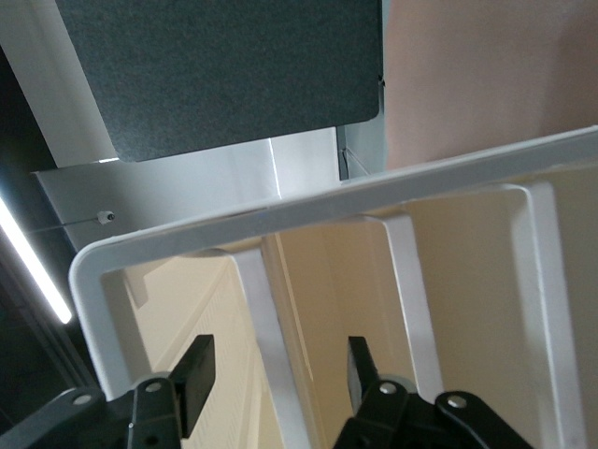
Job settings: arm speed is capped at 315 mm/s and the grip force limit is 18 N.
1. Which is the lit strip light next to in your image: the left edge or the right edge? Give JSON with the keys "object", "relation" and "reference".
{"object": "lit strip light", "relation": "next to", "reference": "left edge of the image"}
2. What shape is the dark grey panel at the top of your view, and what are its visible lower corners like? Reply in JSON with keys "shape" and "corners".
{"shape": "rectangular", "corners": "rounded"}
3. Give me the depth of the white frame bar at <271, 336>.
159 mm
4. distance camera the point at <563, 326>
176 mm
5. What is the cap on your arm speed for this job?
315 mm/s
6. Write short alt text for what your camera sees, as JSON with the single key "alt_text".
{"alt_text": "Upward view past black gripper fingers of a pale, divided frame with cream panels, with a dark grey panel and a bright strip light beyond."}
